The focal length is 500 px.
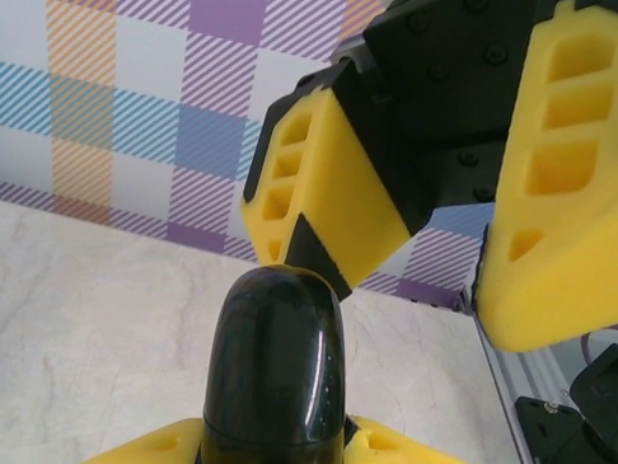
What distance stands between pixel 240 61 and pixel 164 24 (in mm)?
101

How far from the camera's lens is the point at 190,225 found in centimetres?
72.8

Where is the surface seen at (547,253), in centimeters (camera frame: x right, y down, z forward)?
(3.8, 0.4, 8.4)

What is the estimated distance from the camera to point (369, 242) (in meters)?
0.15

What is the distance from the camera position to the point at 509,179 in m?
0.09

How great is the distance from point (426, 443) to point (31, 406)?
35.7 centimetres

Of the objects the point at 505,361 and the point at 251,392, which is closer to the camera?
the point at 251,392

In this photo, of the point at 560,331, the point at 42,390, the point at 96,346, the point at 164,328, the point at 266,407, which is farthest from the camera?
the point at 164,328

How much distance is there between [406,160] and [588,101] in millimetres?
76

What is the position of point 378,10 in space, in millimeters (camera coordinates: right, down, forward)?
(77, -249, 584)

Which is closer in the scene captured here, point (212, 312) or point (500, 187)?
point (500, 187)

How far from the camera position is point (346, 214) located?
139 millimetres

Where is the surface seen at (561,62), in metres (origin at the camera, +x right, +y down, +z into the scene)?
(0.048, -0.032, 0.102)

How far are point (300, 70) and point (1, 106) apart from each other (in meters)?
0.41

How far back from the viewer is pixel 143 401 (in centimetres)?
42.6

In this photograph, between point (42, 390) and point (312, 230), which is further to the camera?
point (42, 390)

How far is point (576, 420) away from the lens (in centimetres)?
52.9

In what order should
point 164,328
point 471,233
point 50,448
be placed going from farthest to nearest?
1. point 471,233
2. point 164,328
3. point 50,448

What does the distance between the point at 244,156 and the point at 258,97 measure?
82mm

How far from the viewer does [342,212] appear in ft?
0.45

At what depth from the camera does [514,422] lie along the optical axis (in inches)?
20.52

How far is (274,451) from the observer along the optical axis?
0.06 metres
